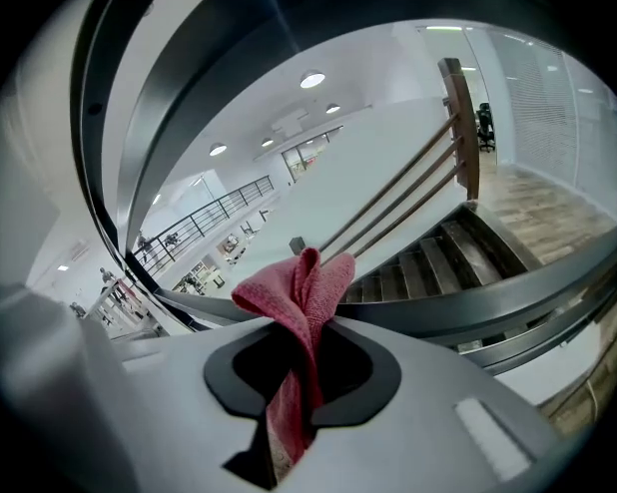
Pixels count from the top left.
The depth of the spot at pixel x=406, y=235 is 5 feet.
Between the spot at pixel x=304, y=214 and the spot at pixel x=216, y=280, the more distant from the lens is the spot at pixel x=216, y=280.
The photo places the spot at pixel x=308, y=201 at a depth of 5 feet.
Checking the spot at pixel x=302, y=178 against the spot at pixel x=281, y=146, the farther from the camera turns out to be the spot at pixel x=281, y=146.
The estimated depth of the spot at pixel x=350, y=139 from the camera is 4 feet.
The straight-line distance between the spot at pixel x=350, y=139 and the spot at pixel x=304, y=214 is 3 feet.
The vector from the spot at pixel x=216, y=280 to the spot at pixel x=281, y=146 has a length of 24 feet.
